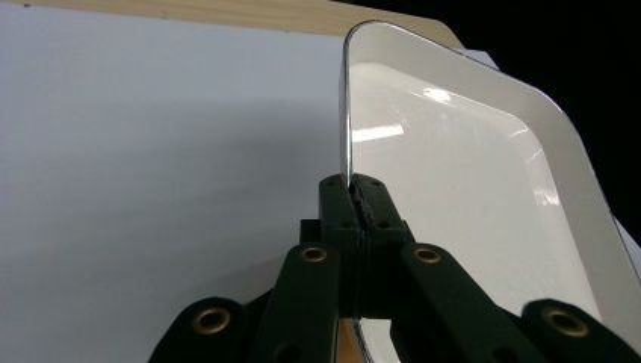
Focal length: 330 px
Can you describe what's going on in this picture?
A black gripper with brass-colored rings at its joints has its jaws at the rim of a white, rounded-corner tray with a dark edge. A plain white surface lies to the left, with a strip of light wood along the top. The upper right corner is very dark.
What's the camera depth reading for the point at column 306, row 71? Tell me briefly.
31.1 centimeters.
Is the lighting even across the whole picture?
No, there are bright glints on the shiny white surface, soft shadows on the left and a nearly black area in the upper right.
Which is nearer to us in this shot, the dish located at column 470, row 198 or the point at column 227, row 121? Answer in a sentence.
It's the dish located at column 470, row 198.
